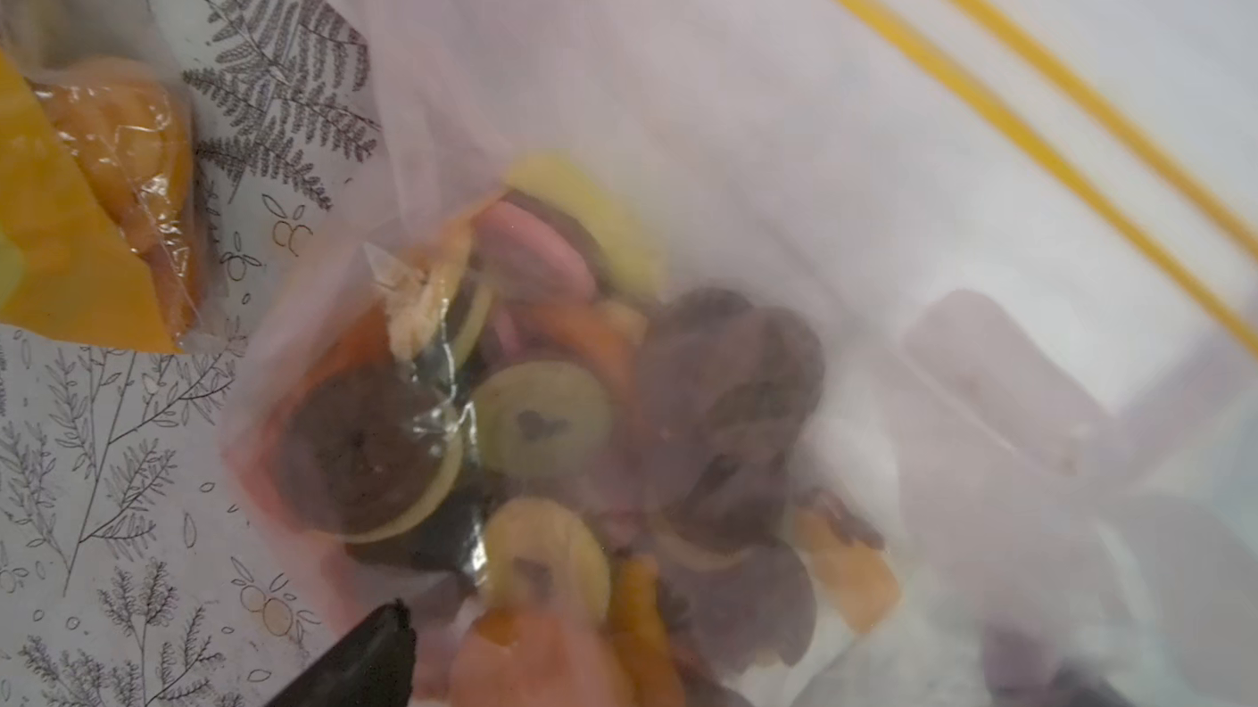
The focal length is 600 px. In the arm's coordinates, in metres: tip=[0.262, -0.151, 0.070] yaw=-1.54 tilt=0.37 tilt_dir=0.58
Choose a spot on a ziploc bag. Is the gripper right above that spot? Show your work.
Ziploc bag: at (34, 133)
Where the gripper would land: (750, 472)
Offset right in the picture ~ -0.160 m
Offset up in the picture ~ 0.077 m
Picture right, in the arm's axes = (cos(yaw), sin(yaw)) = (cos(-1.54), sin(-1.54)) = (0.031, -1.000)
Picture up, in the arm's axes = (-sin(yaw), cos(yaw)) = (1.000, 0.031)
Move = offset right * picture right + offset up * picture up = -0.160 * (0.031, -1.000) + 0.077 * (1.000, 0.031) = (0.072, 0.162) m
Target = tip + move = (0.262, -0.151) + (0.072, 0.162) = (0.334, 0.011) m
Length of the move = sqrt(0.072**2 + 0.162**2) = 0.177 m
Lined up (within 0.02 m)? 0.177 >= 0.02, so no
